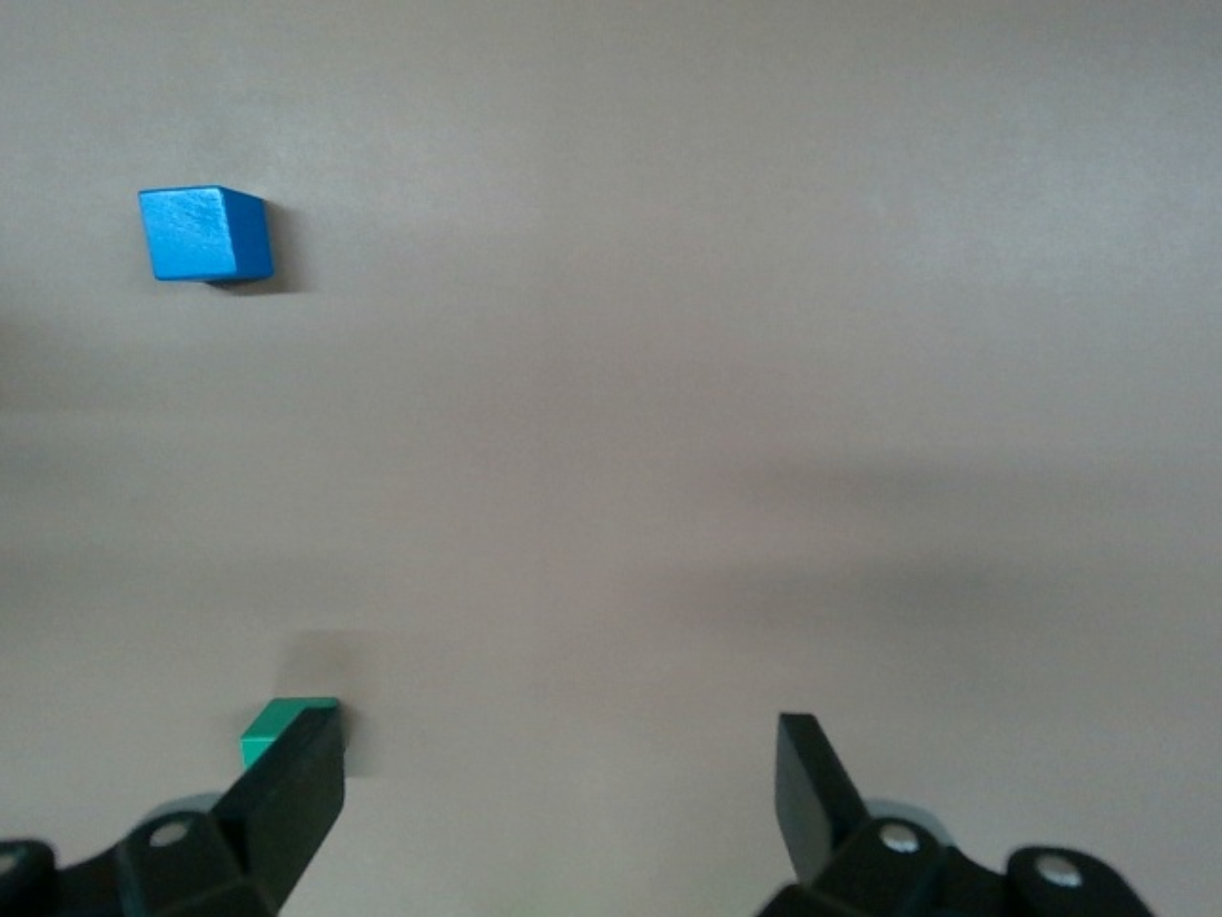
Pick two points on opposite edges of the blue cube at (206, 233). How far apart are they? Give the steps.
Actual span ~ 5.1 cm
Opposite edges: (203, 185), (209, 279)
Span in pixels = sqrt((209 - 203)**2 + (279 - 185)**2) = 94 px
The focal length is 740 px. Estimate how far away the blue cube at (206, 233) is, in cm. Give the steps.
Depth = focal length * actual span / span in pixels = 740 * 5.1 / 94 = 40.1 cm
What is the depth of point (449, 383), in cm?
48.6
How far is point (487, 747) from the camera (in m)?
0.548
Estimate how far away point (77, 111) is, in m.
0.446
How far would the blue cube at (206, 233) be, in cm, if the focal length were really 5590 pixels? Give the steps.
Depth = focal length * actual span / span in pixels = 5590 * 5.1 / 94 = 303.3 cm
